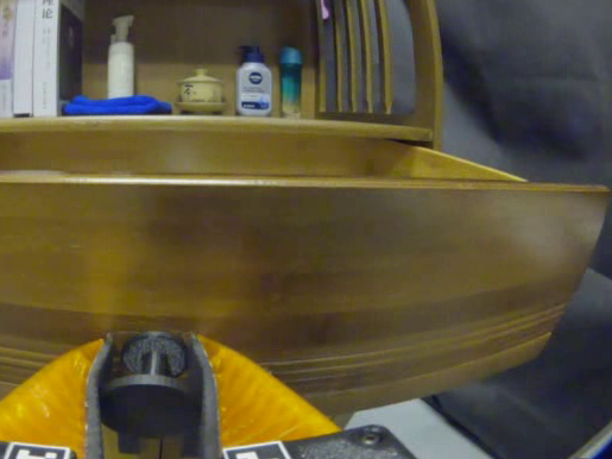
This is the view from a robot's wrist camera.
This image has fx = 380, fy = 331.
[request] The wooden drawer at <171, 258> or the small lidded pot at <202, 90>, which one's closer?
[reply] The wooden drawer, by the look of it.
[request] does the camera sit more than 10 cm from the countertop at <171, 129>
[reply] yes
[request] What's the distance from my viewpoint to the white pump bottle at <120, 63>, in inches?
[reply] Maybe 19.9 in.
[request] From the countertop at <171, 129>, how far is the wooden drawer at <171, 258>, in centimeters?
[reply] 21.0 cm or so.
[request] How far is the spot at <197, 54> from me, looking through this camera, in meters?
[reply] Looks like 0.579 m.
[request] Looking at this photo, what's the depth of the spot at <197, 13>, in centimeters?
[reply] About 55.2 cm from the camera.
